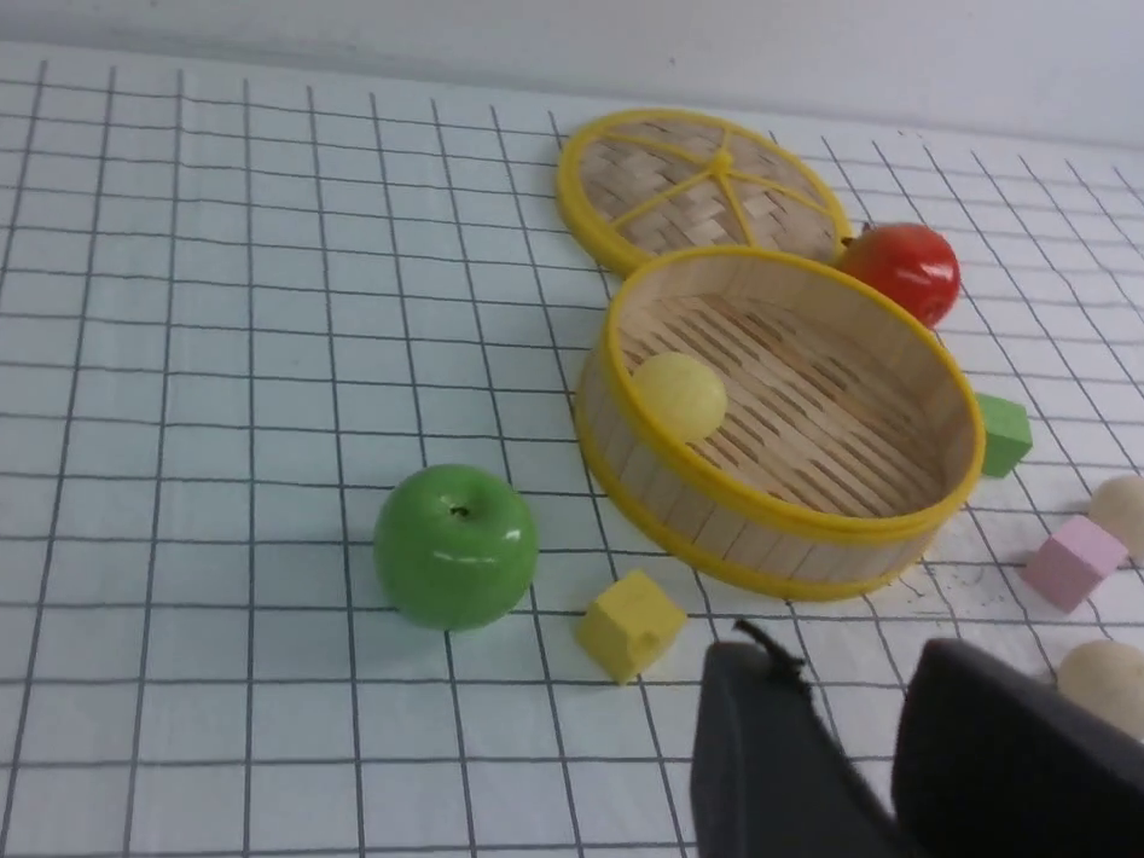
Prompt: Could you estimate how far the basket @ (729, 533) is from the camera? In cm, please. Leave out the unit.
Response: 56.4

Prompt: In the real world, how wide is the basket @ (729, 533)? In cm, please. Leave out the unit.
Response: 20.9

